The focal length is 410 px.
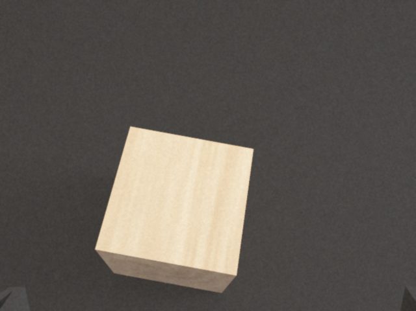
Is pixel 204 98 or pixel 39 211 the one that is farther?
pixel 204 98

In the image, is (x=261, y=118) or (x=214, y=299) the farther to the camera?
(x=261, y=118)

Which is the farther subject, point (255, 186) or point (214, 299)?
point (255, 186)

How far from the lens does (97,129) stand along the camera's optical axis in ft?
0.598

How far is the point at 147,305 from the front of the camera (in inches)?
6.03

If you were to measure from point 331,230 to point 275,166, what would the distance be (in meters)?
0.035

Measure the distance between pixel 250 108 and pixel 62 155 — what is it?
3.40 inches

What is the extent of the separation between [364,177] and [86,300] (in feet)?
0.411

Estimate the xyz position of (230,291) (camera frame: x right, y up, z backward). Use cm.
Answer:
(0.9, -5.2, -15.7)

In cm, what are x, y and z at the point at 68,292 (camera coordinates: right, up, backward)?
(-5.1, -5.1, -15.3)

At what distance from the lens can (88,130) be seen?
0.597ft

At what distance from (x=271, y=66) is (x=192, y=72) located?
3.9 centimetres

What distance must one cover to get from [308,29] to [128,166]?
5.29 inches

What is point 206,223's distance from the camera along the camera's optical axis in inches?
4.93

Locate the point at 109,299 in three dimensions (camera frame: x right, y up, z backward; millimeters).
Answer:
(-36, -53, -153)

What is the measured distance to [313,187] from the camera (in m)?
0.178

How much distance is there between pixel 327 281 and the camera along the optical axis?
0.161 meters

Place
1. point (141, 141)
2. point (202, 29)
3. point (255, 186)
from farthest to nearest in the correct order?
point (202, 29), point (255, 186), point (141, 141)

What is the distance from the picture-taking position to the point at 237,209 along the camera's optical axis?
12.8 centimetres

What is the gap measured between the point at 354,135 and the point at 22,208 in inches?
5.79

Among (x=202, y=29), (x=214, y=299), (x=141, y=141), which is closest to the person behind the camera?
(x=141, y=141)

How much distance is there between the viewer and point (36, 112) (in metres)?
0.184

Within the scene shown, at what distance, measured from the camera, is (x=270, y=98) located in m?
0.196
